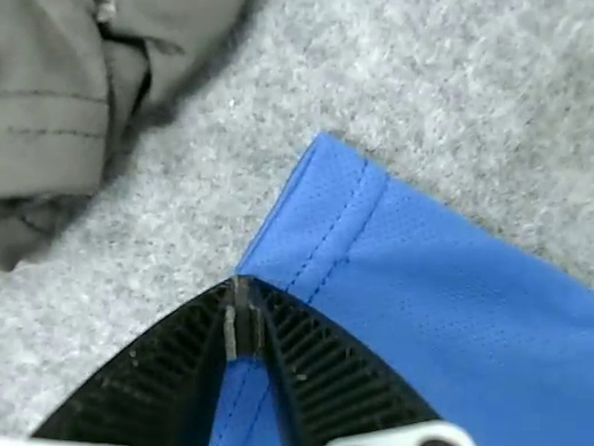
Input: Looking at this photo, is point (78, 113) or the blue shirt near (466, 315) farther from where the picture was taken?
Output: The blue shirt near (466, 315).
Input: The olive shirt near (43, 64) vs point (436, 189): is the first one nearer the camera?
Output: Yes.
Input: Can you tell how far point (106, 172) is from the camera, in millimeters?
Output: 116 mm.
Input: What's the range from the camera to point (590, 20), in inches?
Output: 4.7 in.
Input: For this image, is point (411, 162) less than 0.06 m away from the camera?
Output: No.
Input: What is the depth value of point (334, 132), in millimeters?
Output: 120 mm.
